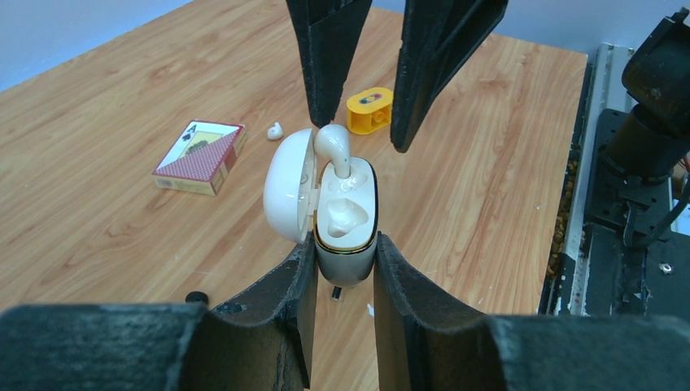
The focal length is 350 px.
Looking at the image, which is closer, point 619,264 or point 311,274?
point 311,274

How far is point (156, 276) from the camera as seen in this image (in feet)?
0.99

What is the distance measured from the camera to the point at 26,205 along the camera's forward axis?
0.35m

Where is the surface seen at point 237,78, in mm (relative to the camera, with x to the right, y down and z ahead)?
(-164, -173, 504)

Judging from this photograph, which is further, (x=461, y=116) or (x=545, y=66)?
(x=545, y=66)

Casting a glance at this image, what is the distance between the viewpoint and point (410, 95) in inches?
5.28

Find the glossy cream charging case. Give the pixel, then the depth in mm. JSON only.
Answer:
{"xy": [346, 221], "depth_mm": 123}

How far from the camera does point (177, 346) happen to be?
3.2cm

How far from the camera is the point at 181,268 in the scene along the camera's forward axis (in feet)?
1.00

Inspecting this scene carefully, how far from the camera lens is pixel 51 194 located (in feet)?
1.18

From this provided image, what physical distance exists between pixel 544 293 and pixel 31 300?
42.6cm

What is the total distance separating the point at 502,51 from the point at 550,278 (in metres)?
0.40

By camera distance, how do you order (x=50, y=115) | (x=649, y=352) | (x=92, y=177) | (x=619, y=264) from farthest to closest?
(x=50, y=115), (x=92, y=177), (x=619, y=264), (x=649, y=352)

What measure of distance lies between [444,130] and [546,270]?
0.650ft

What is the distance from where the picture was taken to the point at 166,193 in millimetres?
362

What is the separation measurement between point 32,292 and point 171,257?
111 mm

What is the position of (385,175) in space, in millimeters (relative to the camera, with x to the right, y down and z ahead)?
(36, -25, 380)

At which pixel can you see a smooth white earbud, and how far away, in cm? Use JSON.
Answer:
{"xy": [332, 147], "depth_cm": 13.7}

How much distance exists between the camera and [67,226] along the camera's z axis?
1.097 ft
